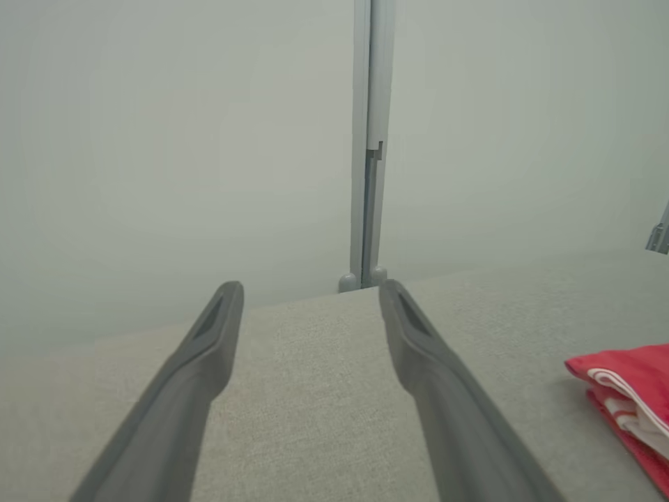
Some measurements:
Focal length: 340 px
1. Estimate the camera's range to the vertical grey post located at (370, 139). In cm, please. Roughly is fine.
Approximately 65 cm.
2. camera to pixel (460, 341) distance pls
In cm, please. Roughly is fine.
Approximately 31 cm.
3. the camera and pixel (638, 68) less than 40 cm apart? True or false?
False.
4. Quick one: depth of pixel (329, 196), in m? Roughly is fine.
Approximately 0.66 m.
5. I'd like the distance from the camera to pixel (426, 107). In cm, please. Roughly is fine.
Approximately 66 cm.
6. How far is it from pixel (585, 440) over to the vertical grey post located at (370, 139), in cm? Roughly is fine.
Approximately 56 cm.
